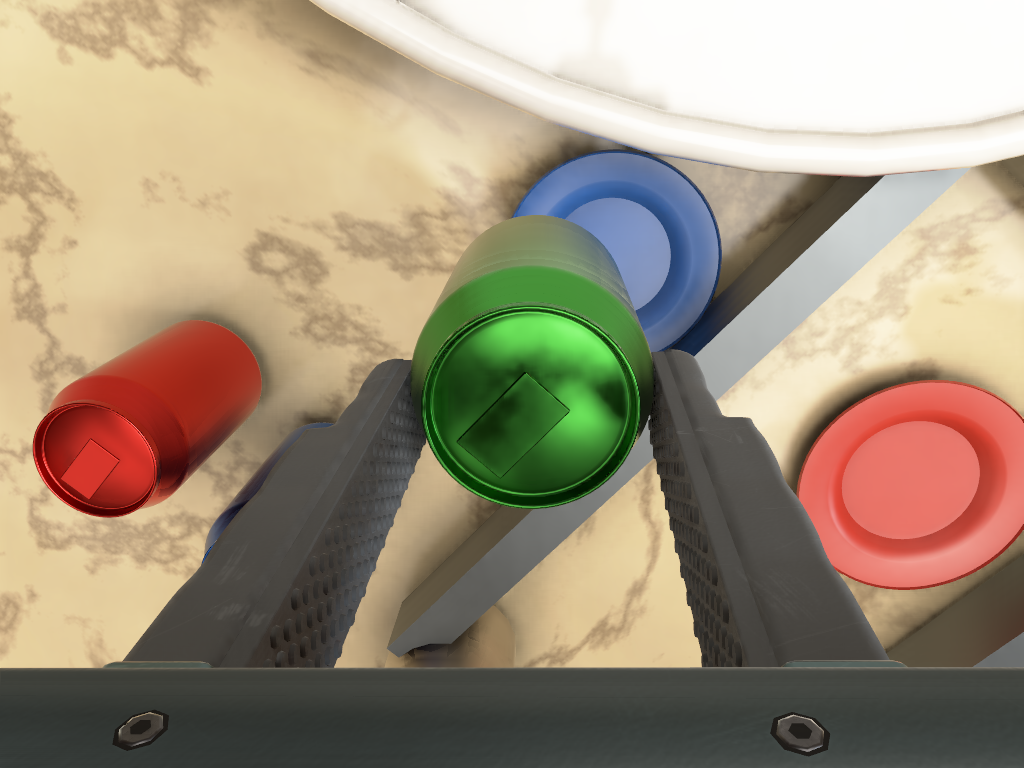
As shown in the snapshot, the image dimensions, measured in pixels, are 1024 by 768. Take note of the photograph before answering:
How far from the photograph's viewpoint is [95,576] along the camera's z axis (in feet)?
1.519

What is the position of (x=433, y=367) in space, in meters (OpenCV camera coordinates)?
(-0.017, -0.004, 0.176)

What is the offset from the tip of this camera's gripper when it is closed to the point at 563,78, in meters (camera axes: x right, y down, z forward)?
(0.013, -0.118, 0.088)

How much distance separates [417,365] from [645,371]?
5.4cm

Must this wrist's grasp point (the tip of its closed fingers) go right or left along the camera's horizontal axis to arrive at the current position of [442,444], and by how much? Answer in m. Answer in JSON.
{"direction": "left", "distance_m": 0.022}

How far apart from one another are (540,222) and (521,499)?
3.76 inches

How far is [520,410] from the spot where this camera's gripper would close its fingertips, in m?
0.028

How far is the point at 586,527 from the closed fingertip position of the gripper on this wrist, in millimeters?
235

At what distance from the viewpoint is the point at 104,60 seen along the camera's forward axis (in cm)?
36.2

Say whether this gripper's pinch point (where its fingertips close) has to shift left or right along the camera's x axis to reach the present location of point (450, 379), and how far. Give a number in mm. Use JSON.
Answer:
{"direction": "left", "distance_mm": 20}

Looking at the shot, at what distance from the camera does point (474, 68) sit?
0.288 m

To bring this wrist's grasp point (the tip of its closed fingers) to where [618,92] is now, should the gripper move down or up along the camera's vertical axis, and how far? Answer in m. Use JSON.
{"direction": "up", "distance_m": 0.113}

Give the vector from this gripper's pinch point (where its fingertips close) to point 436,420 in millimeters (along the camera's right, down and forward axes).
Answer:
(-23, 5, -24)

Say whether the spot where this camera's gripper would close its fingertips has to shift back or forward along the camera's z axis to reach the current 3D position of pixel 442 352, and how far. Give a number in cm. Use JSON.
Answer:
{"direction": "back", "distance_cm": 3.4}

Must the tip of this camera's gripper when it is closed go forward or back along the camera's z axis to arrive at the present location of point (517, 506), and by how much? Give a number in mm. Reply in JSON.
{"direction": "back", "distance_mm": 21}

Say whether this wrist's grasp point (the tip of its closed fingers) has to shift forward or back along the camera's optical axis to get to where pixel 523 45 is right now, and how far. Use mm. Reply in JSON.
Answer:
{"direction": "forward", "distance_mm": 85}

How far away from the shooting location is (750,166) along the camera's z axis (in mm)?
296

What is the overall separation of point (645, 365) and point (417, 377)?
54mm

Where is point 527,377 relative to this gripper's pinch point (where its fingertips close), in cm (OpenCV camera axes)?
(-0.2, -0.5, -3.1)

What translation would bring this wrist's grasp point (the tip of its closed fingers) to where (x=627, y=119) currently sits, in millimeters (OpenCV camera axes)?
(37, -101, 83)
